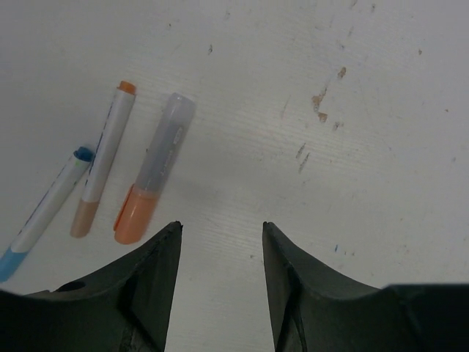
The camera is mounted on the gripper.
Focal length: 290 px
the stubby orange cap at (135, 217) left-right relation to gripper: Left.
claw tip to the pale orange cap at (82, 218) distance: 5 inches.
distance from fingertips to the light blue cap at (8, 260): 7 inches.
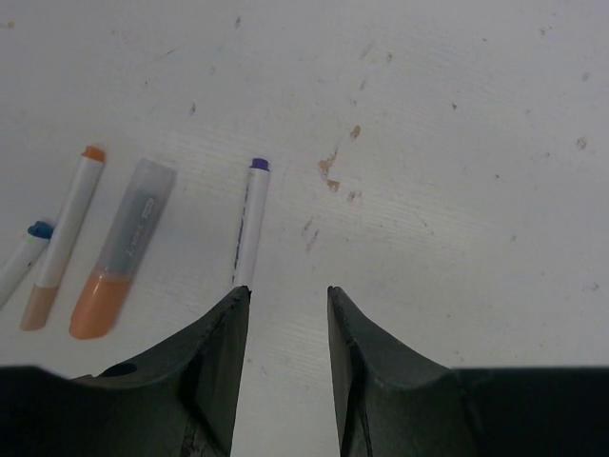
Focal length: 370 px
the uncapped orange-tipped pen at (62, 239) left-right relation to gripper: Left.
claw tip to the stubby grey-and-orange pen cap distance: 5 inches.
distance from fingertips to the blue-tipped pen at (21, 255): 7 inches.
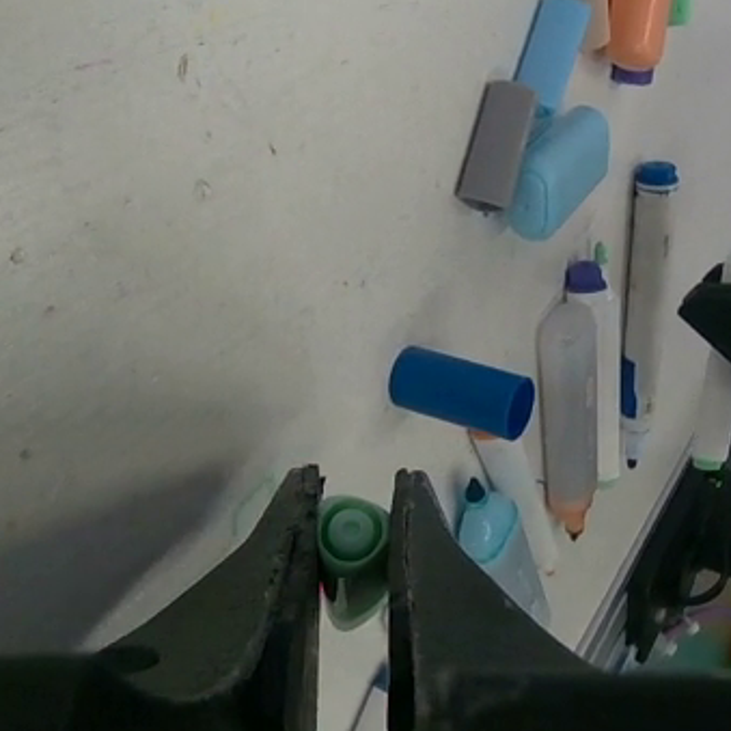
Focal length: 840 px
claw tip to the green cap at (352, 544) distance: 1 inch.
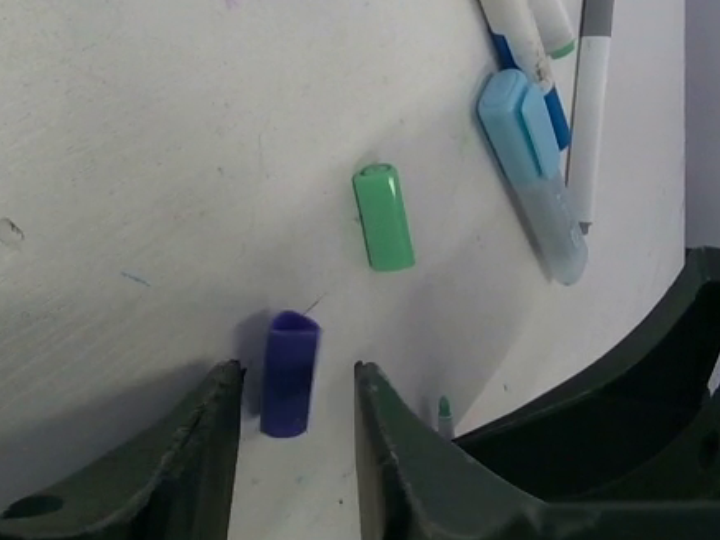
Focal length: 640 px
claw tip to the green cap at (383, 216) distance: 2 inches.
